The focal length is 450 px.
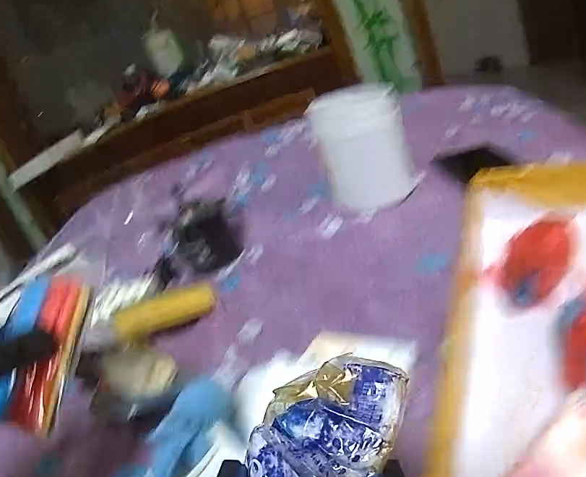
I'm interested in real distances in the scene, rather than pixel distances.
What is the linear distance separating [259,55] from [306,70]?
163mm

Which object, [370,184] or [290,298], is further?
[370,184]

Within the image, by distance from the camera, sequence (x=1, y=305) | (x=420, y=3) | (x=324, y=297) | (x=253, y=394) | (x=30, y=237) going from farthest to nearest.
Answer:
(x=30, y=237) → (x=420, y=3) → (x=1, y=305) → (x=324, y=297) → (x=253, y=394)

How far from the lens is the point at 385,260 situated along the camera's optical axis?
0.34 m

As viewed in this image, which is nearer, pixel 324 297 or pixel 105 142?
pixel 324 297

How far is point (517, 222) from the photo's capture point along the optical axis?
32.7cm

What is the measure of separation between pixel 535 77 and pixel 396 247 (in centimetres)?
423.7

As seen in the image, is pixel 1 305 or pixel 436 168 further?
pixel 1 305

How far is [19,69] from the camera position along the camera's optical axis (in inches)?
56.10

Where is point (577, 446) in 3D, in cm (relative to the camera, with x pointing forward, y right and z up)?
(13.6, 11.4, -7.5)

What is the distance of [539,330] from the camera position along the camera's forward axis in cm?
22.7

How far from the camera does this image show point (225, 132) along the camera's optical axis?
1.35 meters

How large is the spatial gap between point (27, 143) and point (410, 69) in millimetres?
1403

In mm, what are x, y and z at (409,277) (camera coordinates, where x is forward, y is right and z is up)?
(317, 84, -27)

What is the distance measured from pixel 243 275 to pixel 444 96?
53.8 cm

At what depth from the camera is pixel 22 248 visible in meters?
1.63

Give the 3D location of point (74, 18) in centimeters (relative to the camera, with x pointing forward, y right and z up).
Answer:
(135.0, -77.3, 85.7)

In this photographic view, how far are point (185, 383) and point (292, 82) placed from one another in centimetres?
115.2

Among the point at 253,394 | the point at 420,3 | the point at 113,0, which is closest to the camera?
the point at 253,394

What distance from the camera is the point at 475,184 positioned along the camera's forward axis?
0.33 metres

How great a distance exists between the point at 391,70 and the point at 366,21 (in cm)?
18.9

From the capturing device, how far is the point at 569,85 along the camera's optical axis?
3.23 m

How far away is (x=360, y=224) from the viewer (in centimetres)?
40.7
